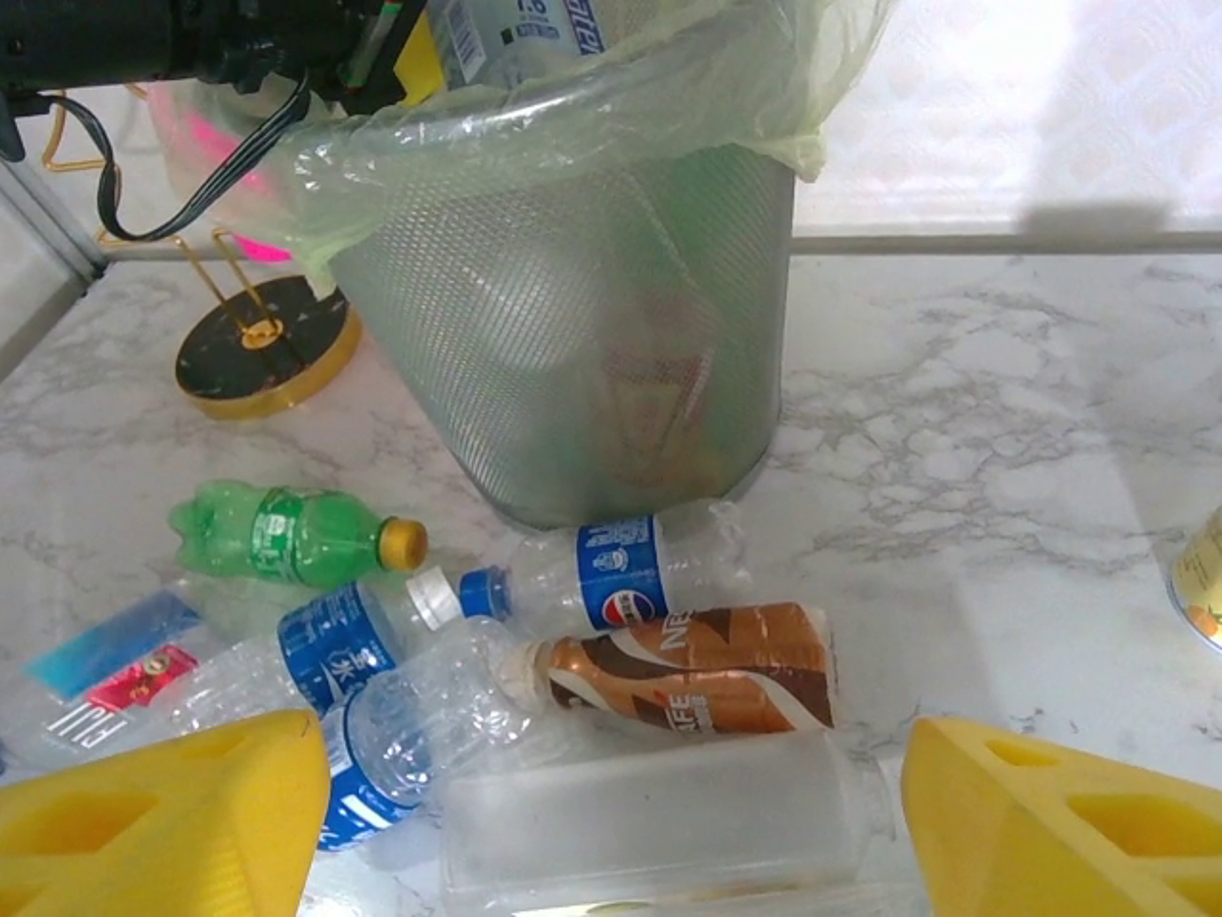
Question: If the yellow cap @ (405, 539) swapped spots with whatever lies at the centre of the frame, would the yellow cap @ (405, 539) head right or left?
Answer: right

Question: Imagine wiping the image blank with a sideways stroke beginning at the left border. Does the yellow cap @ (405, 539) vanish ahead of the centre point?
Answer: yes

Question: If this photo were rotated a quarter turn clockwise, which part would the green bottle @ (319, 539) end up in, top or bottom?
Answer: top

